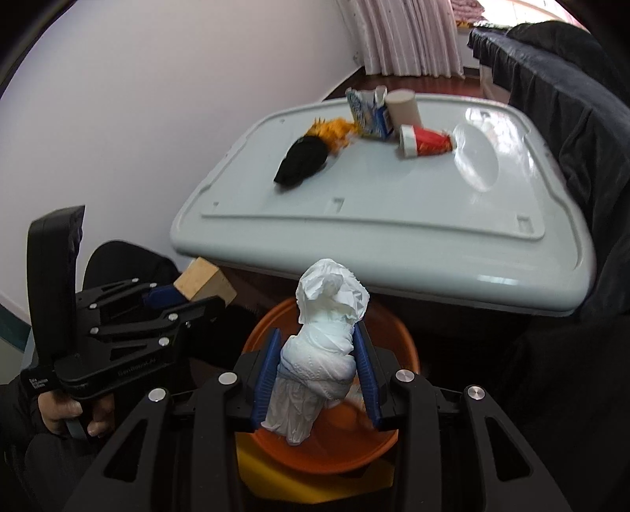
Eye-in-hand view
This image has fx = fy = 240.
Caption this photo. Gripper sorting small items indoors
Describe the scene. A black gripper with blue pads holds a crumpled, twisted white item above an orange container. Behind it is a pale, smooth plastic surface with several small items on it, and a second gripper is visible at the left. A plain wall, a curtain and dark fabric surround the area.
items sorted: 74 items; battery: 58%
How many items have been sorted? 74 items
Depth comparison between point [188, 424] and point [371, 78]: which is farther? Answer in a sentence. Between point [188, 424] and point [371, 78], the greater distance from the camera belongs to point [371, 78].
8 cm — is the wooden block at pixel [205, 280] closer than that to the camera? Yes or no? No.
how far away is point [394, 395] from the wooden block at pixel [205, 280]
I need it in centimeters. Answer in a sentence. The direct distance between the wooden block at pixel [205, 280] and point [394, 395] works out to 15.4 cm.
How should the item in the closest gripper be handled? Hold it with a light, steady squeeze, since it looks soft and crumpled, and release it once it's over the container.
